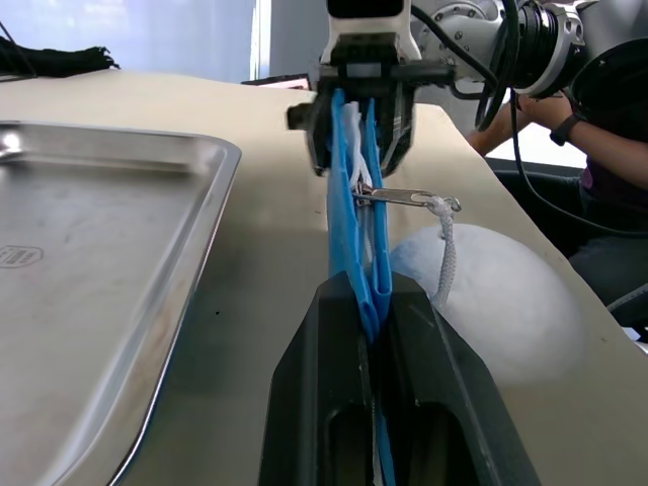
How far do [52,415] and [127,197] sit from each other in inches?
6.86

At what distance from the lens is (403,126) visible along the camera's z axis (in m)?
0.21

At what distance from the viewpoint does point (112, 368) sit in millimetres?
149

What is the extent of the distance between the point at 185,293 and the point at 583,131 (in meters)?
0.90

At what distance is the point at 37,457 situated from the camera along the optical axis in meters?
0.12

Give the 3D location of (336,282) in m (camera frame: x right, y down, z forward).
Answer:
(0.002, 0.008, 0.080)

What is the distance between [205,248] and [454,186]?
23.6 cm

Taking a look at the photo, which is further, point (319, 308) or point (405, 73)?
point (405, 73)

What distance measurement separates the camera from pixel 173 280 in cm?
15.8

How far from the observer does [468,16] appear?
26.8 centimetres

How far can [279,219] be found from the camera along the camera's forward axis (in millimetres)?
262

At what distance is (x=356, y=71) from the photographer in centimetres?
21.7

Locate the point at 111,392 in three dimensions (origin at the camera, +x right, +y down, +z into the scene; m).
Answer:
(-0.073, 0.052, 0.135)

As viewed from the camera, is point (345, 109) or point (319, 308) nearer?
point (319, 308)

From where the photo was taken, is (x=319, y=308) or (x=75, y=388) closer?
(x=319, y=308)

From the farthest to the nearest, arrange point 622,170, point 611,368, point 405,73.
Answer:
point 622,170, point 405,73, point 611,368

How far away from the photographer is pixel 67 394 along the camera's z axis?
5.58 inches

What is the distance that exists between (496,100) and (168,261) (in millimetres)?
224

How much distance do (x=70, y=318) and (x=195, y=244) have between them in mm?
64

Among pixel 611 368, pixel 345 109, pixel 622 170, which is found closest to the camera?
pixel 345 109

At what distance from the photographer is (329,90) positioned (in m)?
0.22

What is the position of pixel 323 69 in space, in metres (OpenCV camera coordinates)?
(-0.001, -0.097, 0.224)

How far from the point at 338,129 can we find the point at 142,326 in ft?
0.38
